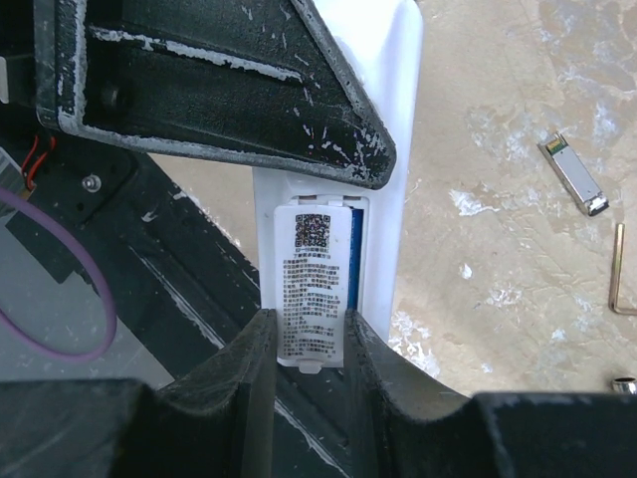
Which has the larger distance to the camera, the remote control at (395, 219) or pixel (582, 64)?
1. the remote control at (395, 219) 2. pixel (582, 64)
2
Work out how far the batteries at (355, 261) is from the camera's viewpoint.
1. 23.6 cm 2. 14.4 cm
2
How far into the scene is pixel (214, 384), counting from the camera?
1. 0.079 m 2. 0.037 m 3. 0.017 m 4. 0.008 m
1
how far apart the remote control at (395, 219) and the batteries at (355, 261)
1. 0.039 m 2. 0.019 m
2
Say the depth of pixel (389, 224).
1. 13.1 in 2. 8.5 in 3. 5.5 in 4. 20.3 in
3
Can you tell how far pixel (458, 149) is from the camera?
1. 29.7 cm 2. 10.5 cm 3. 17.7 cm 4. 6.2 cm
1
